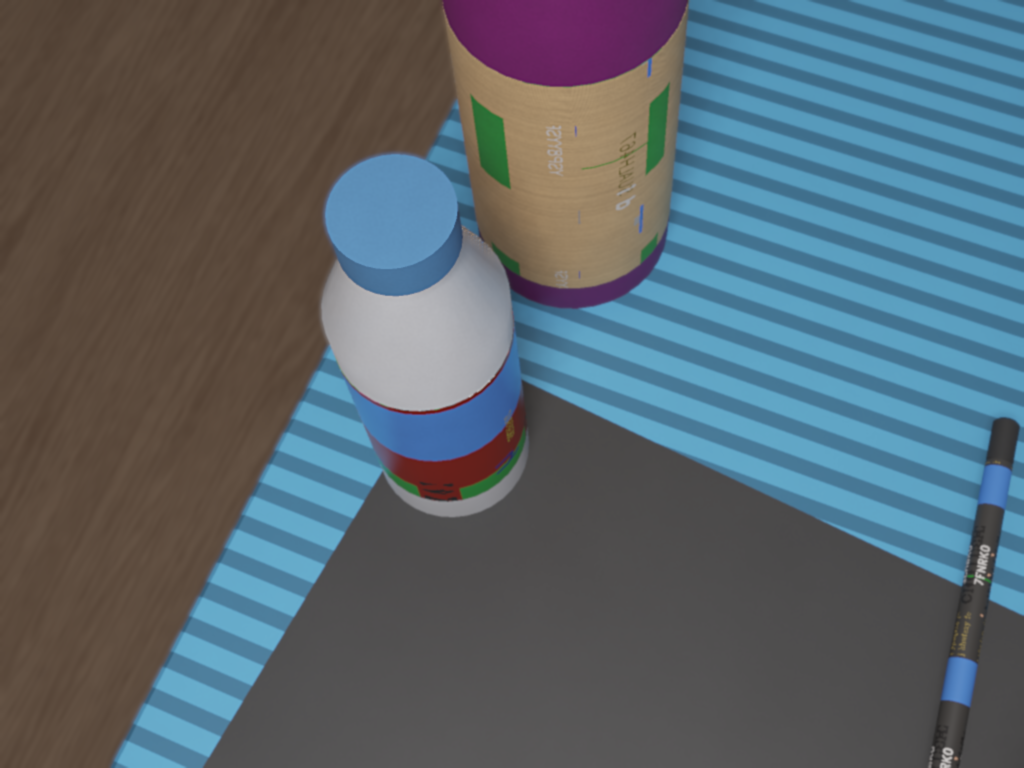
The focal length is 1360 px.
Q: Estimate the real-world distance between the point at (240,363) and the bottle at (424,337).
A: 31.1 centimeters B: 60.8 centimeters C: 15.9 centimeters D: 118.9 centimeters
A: D: 118.9 centimeters
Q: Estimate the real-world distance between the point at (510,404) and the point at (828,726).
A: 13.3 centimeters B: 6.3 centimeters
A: A: 13.3 centimeters
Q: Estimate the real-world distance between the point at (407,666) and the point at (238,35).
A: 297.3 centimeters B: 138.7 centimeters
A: B: 138.7 centimeters
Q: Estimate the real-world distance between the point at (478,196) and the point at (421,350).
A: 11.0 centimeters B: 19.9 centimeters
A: A: 11.0 centimeters
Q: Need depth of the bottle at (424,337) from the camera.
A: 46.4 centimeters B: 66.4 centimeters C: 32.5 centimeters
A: C: 32.5 centimeters
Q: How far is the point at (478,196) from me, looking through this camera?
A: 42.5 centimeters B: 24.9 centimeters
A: A: 42.5 centimeters
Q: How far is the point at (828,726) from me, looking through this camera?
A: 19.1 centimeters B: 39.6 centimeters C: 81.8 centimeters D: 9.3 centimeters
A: B: 39.6 centimeters
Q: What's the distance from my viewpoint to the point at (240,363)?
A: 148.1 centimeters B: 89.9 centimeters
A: A: 148.1 centimeters
